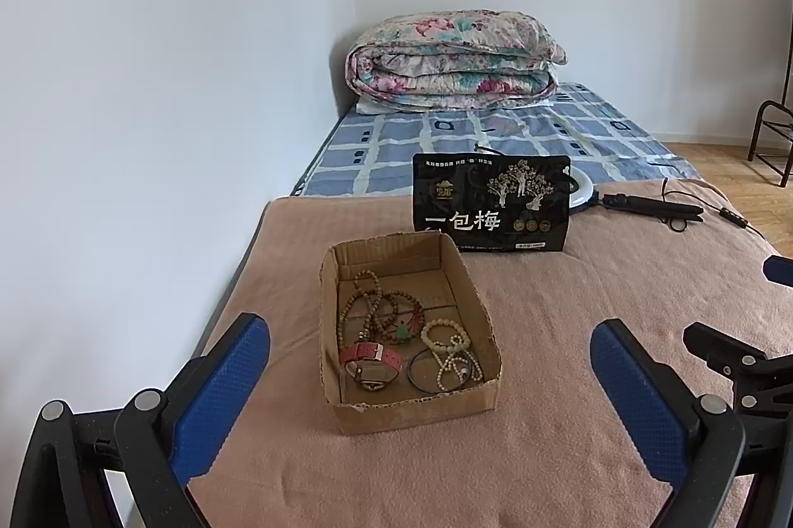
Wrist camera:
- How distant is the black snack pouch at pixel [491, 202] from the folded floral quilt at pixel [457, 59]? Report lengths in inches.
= 31.5
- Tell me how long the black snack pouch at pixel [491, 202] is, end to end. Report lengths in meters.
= 0.234
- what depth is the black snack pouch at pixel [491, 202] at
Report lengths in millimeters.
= 574
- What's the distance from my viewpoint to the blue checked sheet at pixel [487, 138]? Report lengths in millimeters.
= 1049
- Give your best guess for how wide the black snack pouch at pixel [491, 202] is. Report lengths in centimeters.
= 14.4
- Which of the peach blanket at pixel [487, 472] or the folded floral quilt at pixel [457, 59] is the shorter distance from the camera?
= peach blanket
